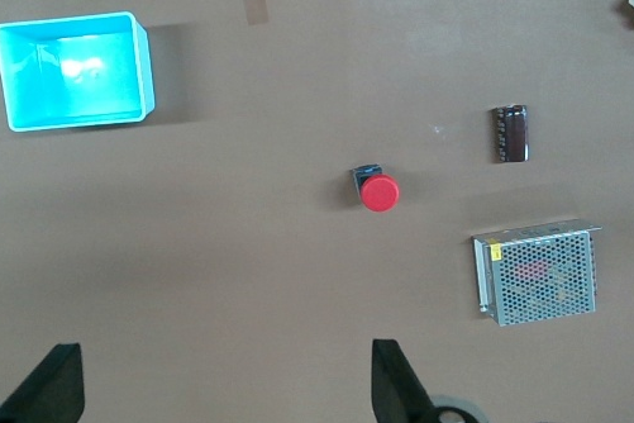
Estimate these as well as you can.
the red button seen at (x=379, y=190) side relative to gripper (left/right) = right
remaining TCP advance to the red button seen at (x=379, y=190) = 336 millimeters
